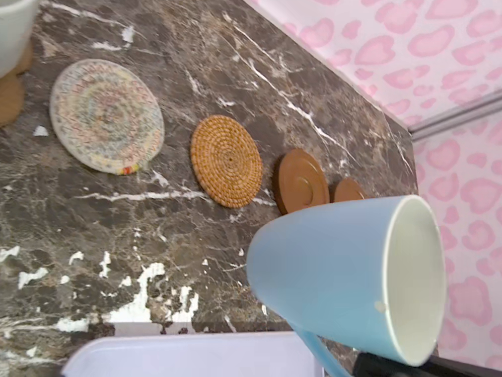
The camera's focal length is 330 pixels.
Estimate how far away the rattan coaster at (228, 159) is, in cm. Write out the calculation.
True span: about 10.7 cm
Opposite edges: (208, 117), (243, 206)
Span in the image = sqrt((243 - 208)^2 + (206 - 117)^2) = 96 px
Depth = focal length * true span / span in the image = 330 * 10.7 / 96 = 36.8 cm
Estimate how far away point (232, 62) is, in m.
0.446
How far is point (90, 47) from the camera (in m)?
0.322
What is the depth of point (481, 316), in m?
0.673
